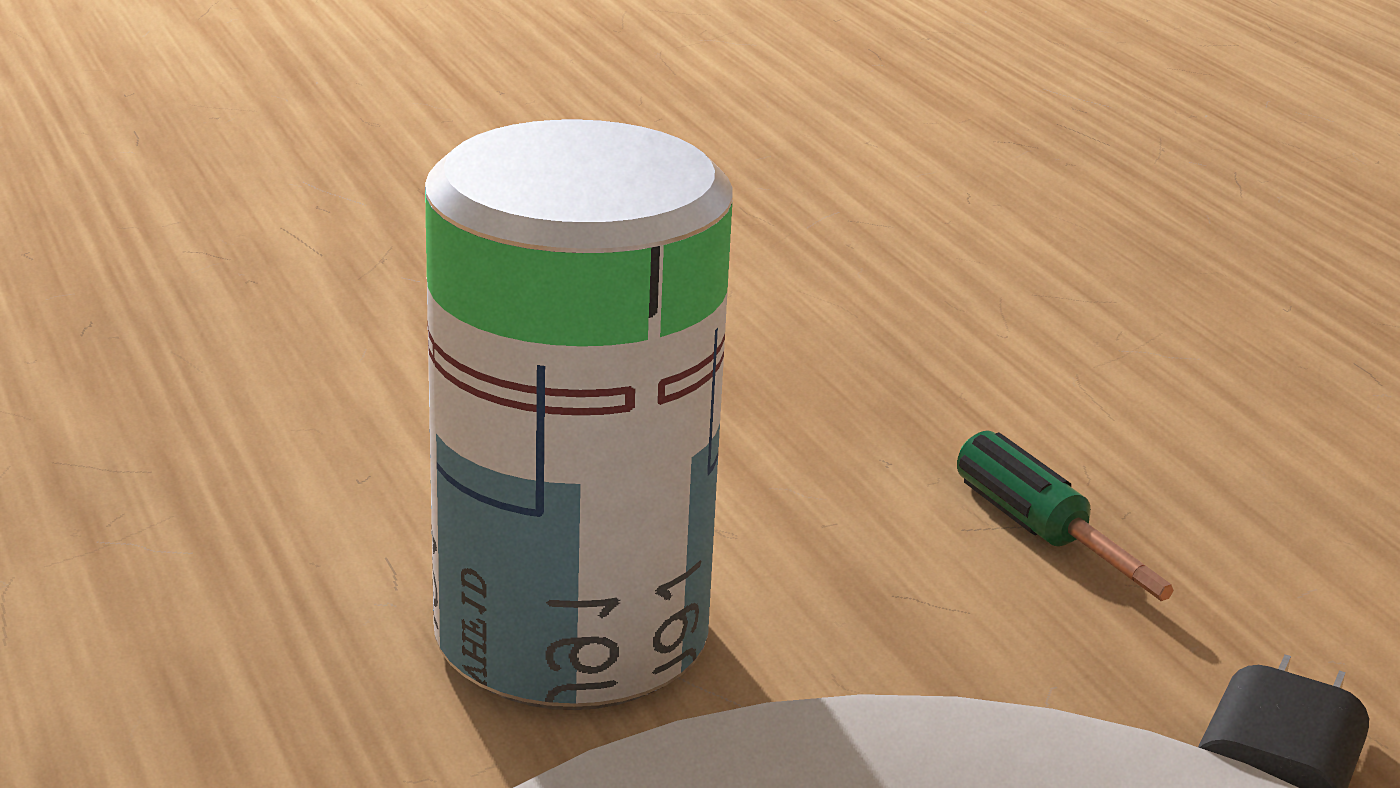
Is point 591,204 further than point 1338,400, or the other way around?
point 1338,400

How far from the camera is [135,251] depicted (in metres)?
0.684

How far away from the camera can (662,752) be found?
1.445ft

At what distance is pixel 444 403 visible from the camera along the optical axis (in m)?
0.450

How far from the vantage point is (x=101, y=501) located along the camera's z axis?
54.6 cm

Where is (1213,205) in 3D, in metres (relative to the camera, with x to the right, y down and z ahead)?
(0.189, -0.069, 0.761)

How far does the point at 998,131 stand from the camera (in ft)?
2.686

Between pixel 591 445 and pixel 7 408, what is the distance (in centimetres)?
22.9

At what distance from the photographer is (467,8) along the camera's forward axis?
3.036 feet

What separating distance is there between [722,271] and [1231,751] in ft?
0.494

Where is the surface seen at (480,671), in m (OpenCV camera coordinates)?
(-0.050, 0.063, 0.473)

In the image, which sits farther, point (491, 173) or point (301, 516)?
point (301, 516)

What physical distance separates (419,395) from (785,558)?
0.433 feet

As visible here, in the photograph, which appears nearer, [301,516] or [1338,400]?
[301,516]

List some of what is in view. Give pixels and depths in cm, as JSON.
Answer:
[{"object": "screwdriver", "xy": [1044, 503], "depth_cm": 54.1}]

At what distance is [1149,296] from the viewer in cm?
68.9

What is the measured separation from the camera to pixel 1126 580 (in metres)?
0.535

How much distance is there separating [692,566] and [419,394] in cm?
16.2
